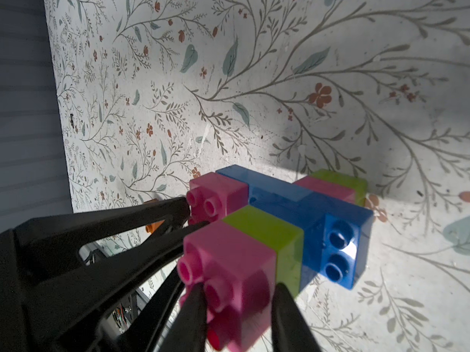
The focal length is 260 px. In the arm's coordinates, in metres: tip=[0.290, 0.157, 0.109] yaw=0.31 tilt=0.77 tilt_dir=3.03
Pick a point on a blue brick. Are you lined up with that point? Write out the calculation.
Blue brick: at (336, 223)
Where the gripper would land if lowered vertically: (244, 296)
Offset right in the image ≈ 0.015 m
Offset up in the image ≈ 0.016 m
Image right, in the arm's axes = (cos(yaw), sin(yaw)) = (cos(0.31), sin(0.31)) = (0.952, 0.305)
Image up, in the arm's axes = (-sin(yaw), cos(yaw)) = (-0.305, 0.952)
Move = offset right × image right + offset up × image up = 0.015 × (0.952, 0.305) + 0.016 × (-0.305, 0.952) = (0.009, 0.020) m
New position = tip + move = (0.290, 0.157) + (0.009, 0.020) = (0.299, 0.177) m
Length of the move = √(0.009² + 0.020²) = 0.022 m
Lined up (within 0.02 m)? 0.022 ≥ 0.02, so no
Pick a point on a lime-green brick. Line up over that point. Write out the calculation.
Lime-green brick: at (262, 226)
Where the gripper would land if lowered vertically: (244, 296)
Offset right in the image ≈ -0.006 m (as if seen from straight overhead; perspective puts the point's pixel right of the landing spot)
Offset up in the image ≈ 0.018 m
Image right, in the arm's axes = (cos(yaw), sin(yaw)) = (cos(0.31), sin(0.31)) = (0.952, 0.305)
Image up, in the arm's axes = (-sin(yaw), cos(yaw)) = (-0.305, 0.952)
Move = offset right × image right + offset up × image up = -0.006 × (0.952, 0.305) + 0.018 × (-0.305, 0.952) = (-0.011, 0.015) m
New position = tip + move = (0.290, 0.157) + (-0.011, 0.015) = (0.279, 0.172) m
Length of the move = √((-0.011)² + 0.015²) = 0.019 m
Lined up before moving (within 0.02 m)? 0.019 < 0.02, so yes
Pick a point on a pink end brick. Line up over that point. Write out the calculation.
Pink end brick: at (219, 194)
Where the gripper would land if lowered vertically: (244, 296)
Offset right in the image ≈ -0.045 m
Offset up in the image ≈ 0.019 m
Image right, in the arm's axes = (cos(yaw), sin(yaw)) = (cos(0.31), sin(0.31)) = (0.952, 0.305)
Image up, in the arm's axes = (-sin(yaw), cos(yaw)) = (-0.305, 0.952)
Move = offset right × image right + offset up × image up = -0.045 × (0.952, 0.305) + 0.019 × (-0.305, 0.952) = (-0.049, 0.004) m
New position = tip + move = (0.290, 0.157) + (-0.049, 0.004) = (0.241, 0.161) m
Length of the move = √((-0.049)² + 0.004²) = 0.049 m
Lined up before moving (within 0.02 m)? 0.049 ≥ 0.02, so no
